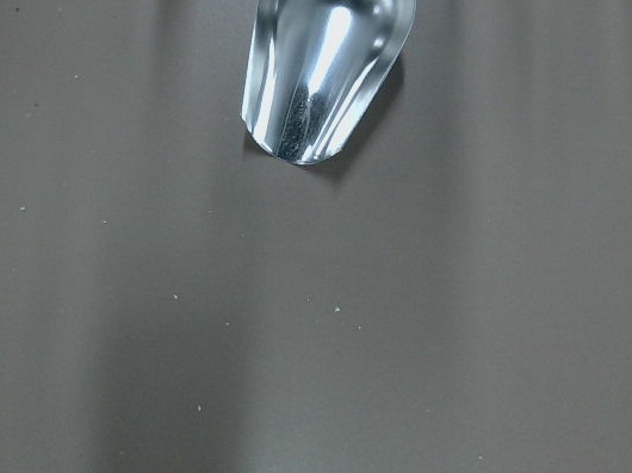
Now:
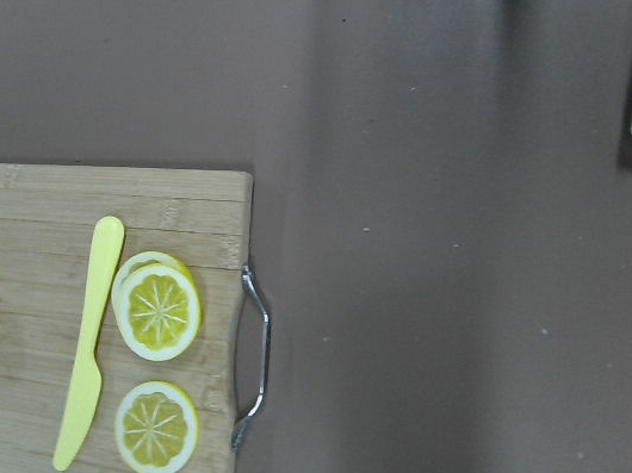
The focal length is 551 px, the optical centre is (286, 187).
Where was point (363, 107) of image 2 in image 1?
[28, 91]
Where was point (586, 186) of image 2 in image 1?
[218, 166]
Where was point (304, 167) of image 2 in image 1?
out of view
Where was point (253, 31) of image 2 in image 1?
out of view
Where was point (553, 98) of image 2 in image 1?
[196, 88]
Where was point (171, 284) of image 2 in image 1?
out of view
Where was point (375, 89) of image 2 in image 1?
[41, 75]
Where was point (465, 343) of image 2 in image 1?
[107, 313]
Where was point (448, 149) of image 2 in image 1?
[104, 132]
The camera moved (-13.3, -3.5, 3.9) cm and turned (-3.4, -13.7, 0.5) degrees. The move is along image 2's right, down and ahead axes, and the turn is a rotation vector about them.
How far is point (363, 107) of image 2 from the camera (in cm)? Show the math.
In image 1: (28, 91)
Lens distortion: small
With the camera's turn undone = (28, 91) rotated by (3.4, 13.7, -0.5) degrees = (172, 67)
Shift in x = 172 − 363 = -191 px
Pixels from centre = 172 − 286 = -114 px
Depth = (focal length × move right − pixels from centre × move ahead) / shift = (551 × (-13.3) − (-114) × 3.9) / (-191) = (-7328.3 − (-444.6)) / (-191) = -6883.7 / (-191) = 36.0 cm
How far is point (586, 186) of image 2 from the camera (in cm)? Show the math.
In image 1: (218, 166)
Lens distortion: small
With the camera's turn undone = (218, 166) rotated by (3.4, 13.7, -0.5) degrees = (350, 133)
Shift in x = 350 − 586 = -236 px
Pixels from centre = 350 − 286 = 64 px
Depth = (focal length × move right − pixels from centre × move ahead) / shift = (551 × (-13.3) − 64 × 3.9) / (-236) = (-7328.3 − 249.6) / (-236) = -7577.9 / (-236) = 32.1 cm
